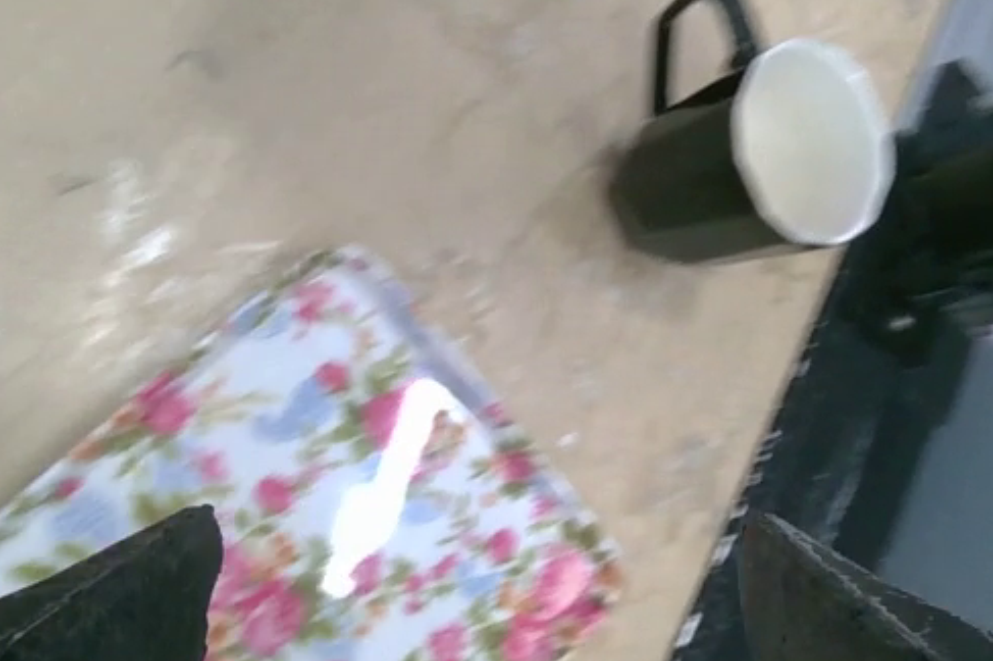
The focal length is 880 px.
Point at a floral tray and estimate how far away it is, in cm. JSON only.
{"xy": [419, 582], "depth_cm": 38.1}
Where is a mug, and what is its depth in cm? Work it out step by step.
Location: (755, 172)
Edge pixels: (728, 257), (790, 42)
Size in pixels = sqrt((790 - 728)**2 + (257 - 42)**2) = 224 px
Actual size ~ 9.0 cm
Distance from the camera = focal length * actual size / size in pixels = 880 * 9.0 / 224 = 35.4 cm
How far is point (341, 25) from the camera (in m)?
0.375
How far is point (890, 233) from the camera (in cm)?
52.4
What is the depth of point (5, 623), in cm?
9.4
